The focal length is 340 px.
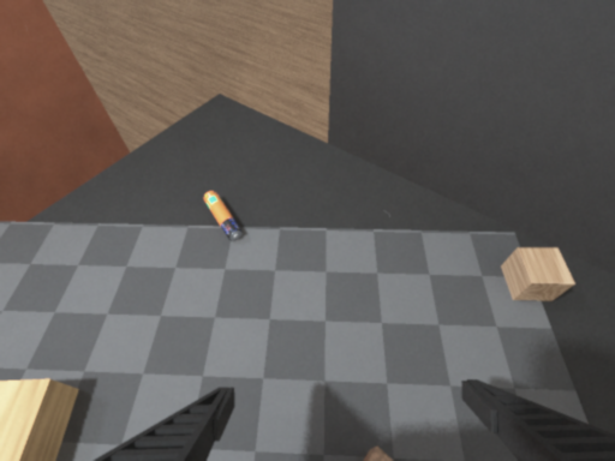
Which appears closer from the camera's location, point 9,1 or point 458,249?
point 458,249

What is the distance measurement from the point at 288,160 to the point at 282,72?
65.40 inches

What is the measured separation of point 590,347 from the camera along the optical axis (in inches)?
7.67

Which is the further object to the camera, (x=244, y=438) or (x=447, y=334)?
(x=447, y=334)

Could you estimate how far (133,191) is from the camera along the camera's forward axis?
27.3cm

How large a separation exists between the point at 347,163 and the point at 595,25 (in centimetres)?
26.9

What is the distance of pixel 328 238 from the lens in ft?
0.788

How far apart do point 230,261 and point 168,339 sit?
0.060 meters

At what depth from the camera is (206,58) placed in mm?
1866

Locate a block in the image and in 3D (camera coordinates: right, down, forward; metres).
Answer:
[536,274], at (0.130, 0.025, 0.194)

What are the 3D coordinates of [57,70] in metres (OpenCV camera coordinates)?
(-0.393, -0.252, 0.534)

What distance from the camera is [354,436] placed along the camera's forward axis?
170 mm

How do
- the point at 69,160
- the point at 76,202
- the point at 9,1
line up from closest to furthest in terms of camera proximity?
the point at 76,202 < the point at 9,1 < the point at 69,160

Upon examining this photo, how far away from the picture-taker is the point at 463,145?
47.7 cm

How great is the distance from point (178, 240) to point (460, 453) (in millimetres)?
209

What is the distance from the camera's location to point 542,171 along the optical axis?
0.434m

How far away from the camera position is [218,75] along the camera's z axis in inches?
69.43

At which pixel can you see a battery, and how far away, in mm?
(222, 215), 241 mm

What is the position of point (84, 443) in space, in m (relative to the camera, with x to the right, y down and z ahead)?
(-0.112, 0.107, 0.170)
